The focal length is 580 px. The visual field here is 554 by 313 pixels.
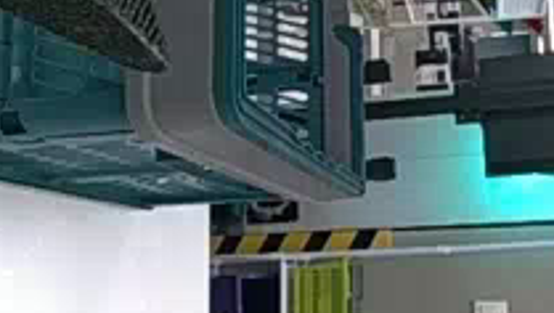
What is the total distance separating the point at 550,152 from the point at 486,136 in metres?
0.18

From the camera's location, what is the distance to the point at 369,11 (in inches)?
88.97

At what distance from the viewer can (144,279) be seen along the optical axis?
649mm

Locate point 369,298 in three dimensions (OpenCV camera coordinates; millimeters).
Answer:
(370, 566, 2242)

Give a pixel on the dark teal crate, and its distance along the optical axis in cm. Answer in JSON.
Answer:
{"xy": [33, 125], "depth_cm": 34.4}

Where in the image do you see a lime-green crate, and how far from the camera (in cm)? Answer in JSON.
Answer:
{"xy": [322, 306], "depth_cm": 196.4}

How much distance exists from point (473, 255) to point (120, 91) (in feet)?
6.64

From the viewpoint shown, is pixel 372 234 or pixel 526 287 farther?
pixel 372 234

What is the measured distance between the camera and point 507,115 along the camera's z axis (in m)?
1.47

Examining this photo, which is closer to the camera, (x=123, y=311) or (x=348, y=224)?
(x=123, y=311)

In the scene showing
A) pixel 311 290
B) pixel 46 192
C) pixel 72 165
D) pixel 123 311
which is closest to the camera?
pixel 72 165

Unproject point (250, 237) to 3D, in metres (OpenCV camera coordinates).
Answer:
(-0.100, 0.339, 2.445)

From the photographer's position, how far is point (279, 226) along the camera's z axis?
8.018 ft

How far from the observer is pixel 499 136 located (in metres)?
1.49

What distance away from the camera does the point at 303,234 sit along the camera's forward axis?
235.1 centimetres

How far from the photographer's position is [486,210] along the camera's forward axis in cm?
215.7

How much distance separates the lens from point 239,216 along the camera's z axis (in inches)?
102.44

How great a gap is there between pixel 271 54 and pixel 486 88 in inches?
39.62

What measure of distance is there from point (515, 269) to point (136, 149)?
6.445 ft
